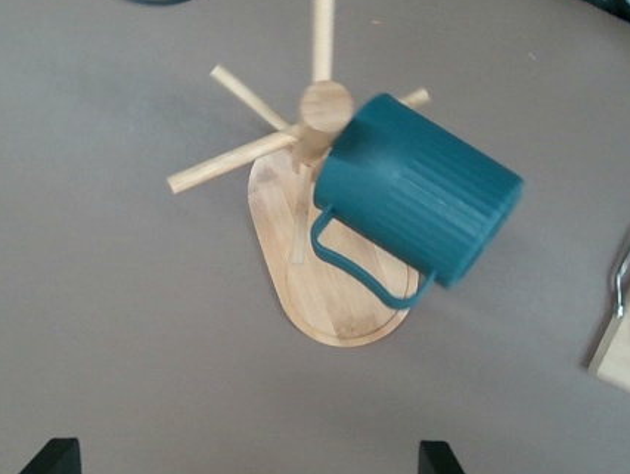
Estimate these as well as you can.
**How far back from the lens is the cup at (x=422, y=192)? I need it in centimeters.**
Looks like 31.4 cm.

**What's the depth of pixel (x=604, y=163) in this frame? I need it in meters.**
Its depth is about 0.578 m.

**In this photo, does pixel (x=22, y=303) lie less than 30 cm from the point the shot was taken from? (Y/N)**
N

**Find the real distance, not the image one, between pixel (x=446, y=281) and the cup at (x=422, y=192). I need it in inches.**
About 2.1 in apart.

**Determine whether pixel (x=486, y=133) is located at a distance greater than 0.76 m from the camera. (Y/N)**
N

